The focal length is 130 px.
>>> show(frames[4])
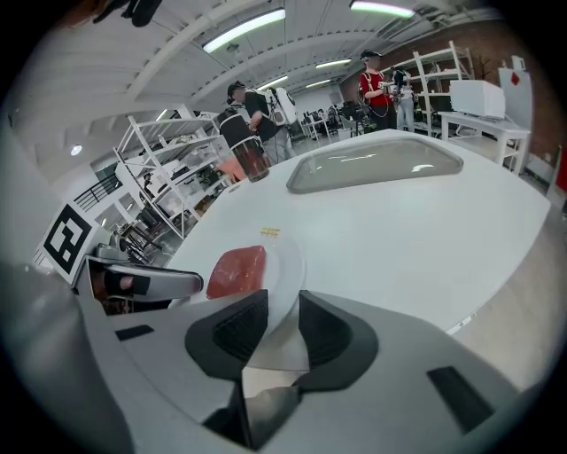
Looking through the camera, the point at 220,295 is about 12.0 centimeters away.
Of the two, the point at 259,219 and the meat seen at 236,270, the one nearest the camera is the meat seen at 236,270.
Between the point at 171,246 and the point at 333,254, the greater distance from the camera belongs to the point at 171,246.
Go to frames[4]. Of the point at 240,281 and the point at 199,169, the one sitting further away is the point at 199,169.
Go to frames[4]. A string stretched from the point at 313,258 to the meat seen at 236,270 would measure 8.0 centimeters.
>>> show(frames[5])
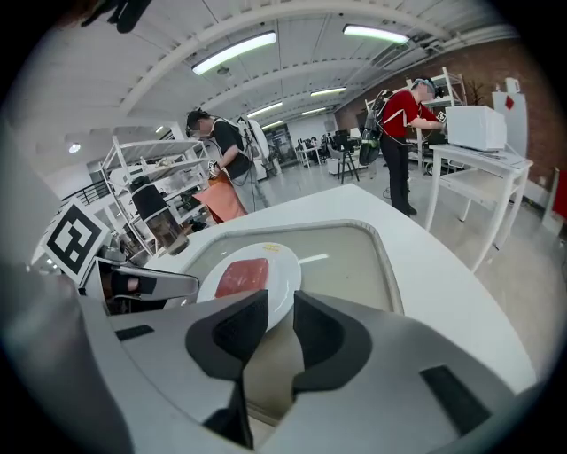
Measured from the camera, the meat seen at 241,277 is 15.4 centimeters away.
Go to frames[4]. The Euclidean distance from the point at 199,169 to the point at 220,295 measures 235.6 centimeters.
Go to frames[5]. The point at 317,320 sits 7.2 centimeters from the camera.
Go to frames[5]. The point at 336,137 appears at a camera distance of 399.3 centimeters.
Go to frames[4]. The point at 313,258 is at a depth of 13.8 centimeters.
